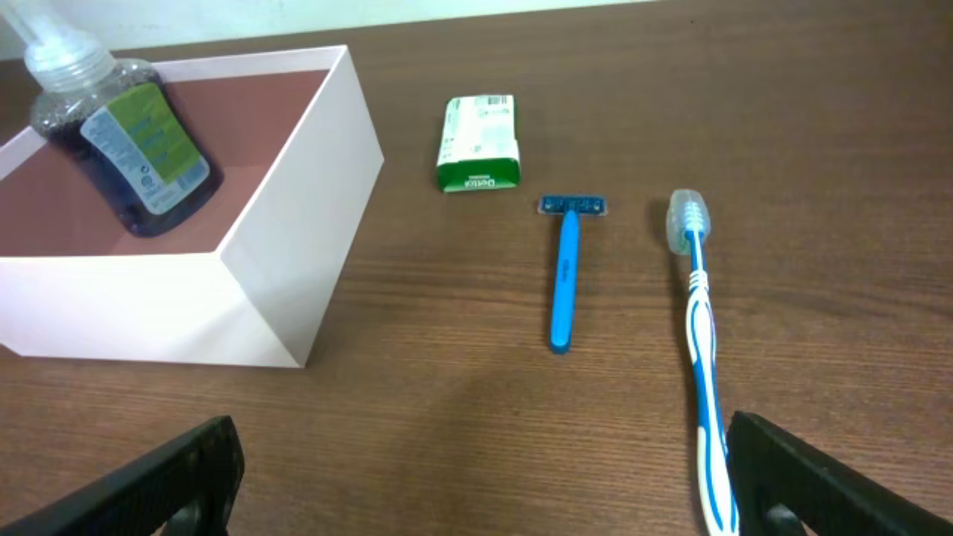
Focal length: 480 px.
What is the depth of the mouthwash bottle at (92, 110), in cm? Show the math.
Actual size ≈ 7.7 cm
Endpoints: (57, 144), (145, 62)
Size in pixels = √((145 - 57)² + (144 - 62)²) = 120 px
Distance = focal length × actual size / size in pixels = 480 × 7.7 / 120 = 30.8 cm
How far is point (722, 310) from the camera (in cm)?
25.4
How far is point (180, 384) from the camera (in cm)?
26.8
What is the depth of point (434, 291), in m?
0.289
